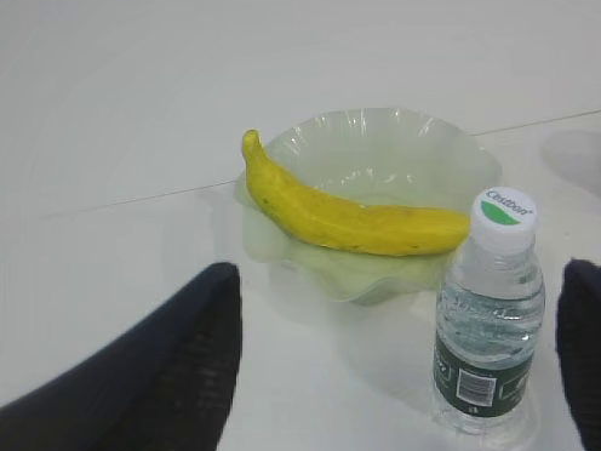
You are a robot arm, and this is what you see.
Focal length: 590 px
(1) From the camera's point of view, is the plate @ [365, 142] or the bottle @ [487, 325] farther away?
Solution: I think the plate.
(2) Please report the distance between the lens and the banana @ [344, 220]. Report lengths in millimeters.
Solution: 480 millimeters.
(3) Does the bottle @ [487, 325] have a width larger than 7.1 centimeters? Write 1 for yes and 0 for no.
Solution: 0
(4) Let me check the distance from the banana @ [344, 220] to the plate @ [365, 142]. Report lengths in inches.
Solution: Straight line: 4.0 inches.
